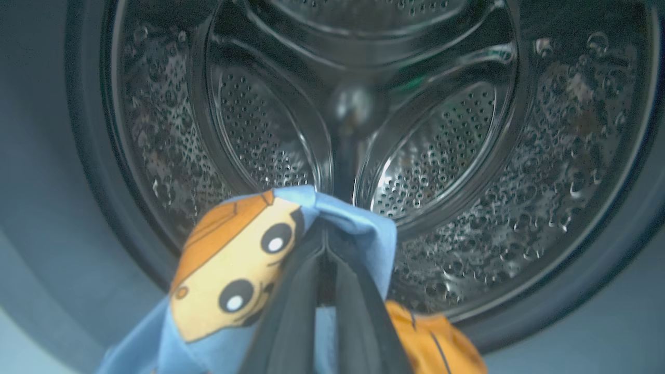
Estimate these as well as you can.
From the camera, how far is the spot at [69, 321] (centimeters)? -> Depth: 12.3 cm.
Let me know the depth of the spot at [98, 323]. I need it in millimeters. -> Maybe 132 mm.
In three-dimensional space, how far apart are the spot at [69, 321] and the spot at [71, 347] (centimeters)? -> Close to 1.3 cm.
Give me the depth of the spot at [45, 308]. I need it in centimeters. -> Its depth is about 11.6 cm.
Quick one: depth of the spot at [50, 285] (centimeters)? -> Around 12.0 cm.
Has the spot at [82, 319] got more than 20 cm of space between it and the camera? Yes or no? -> no
